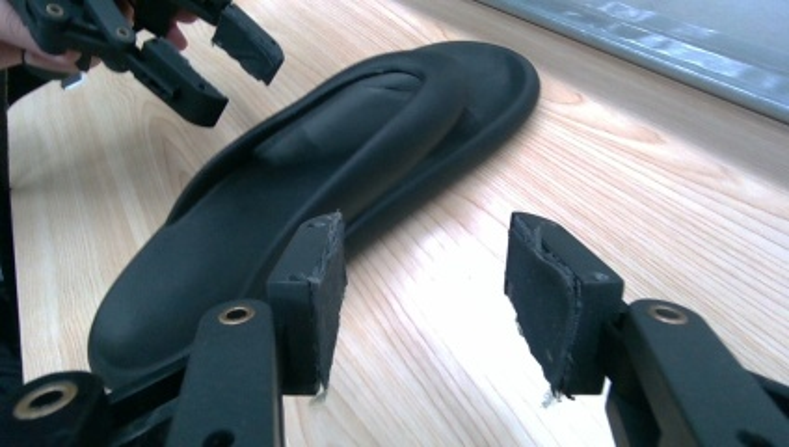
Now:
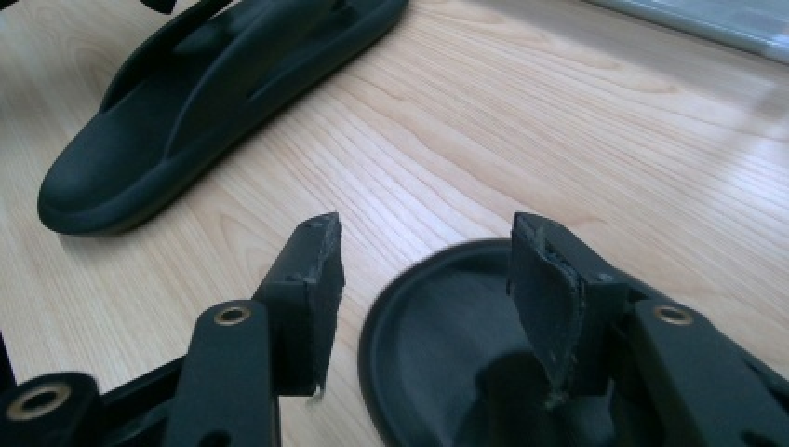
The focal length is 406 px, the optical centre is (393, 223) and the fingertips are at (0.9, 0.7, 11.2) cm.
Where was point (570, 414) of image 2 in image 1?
out of view
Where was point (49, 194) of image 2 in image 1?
[100, 339]
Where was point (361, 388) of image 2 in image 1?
out of view
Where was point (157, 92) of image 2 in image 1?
[229, 200]
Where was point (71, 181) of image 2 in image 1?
[126, 321]
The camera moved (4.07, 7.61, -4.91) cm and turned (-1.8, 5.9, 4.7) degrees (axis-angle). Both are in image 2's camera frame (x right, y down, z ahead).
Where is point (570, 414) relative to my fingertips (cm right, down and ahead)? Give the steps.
Match in image 1: out of view, so can't triangulate
Estimated depth: about 12.7 cm
Right of the camera = (x - centre x) * depth / focal length = (570 - 393) * 12.7 / 406 = 5.5 cm
Down from the camera = (y - centre y) * depth / focal length = (414 - 223) * 12.7 / 406 = 6.0 cm
From the fingertips = (right, down, depth) - fingertips = (5.5, 6.0, 12.7) - (0.9, 0.7, 11.2) = (4.6, 5.3, 1.5) cm
Between the fingers? no
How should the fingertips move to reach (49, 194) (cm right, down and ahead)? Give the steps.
Match in image 1: (100, 339)
Lens distortion: small
With the camera's turn undone = (100, 339) rotated by (1.8, -5.9, -4.7) degrees = (46, 362)
Disparity in y = 362 - 194 = 168 px
Pixels from centre = 362 - 223 = 139 px
Depth = (focal length * move down - pixels from centre * move ahead) / disparity = (406 * 7.61 - 139 * (-4.91)) / 168 = (3089.66 - (-682.49)) / 168 = 3772.15 / 168 = 22.5 cm
Right of the camera: about -19.3 cm
Down from the camera: about -1.6 cm
From the fingertips = (right, down, depth) - fingertips = (-19.3, -1.6, 22.5) - (0.9, 0.7, 11.2) = (-20.2, -2.3, 11.3) cm
Between the fingers? no
